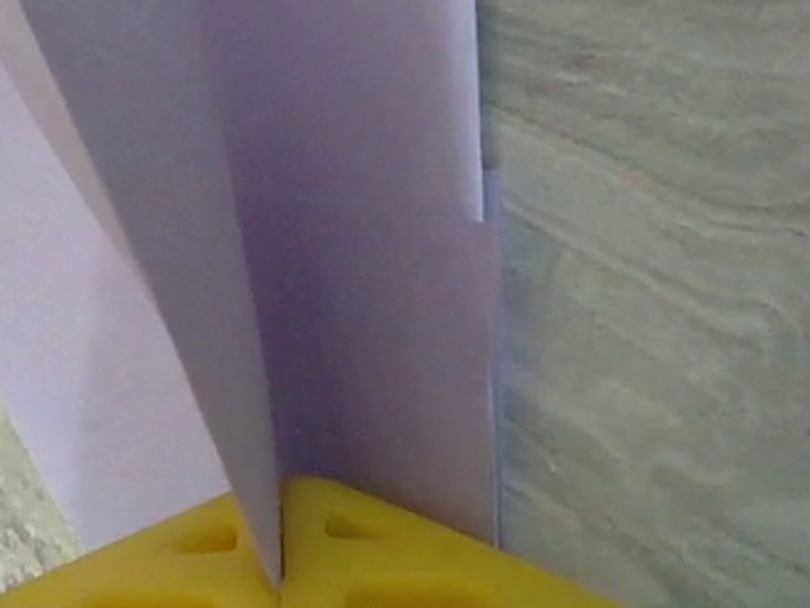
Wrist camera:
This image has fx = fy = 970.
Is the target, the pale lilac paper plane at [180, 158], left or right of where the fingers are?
left
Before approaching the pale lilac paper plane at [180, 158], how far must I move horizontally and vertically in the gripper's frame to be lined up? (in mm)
11 left; 27 up
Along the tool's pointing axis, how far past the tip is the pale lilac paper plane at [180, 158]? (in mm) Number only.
28
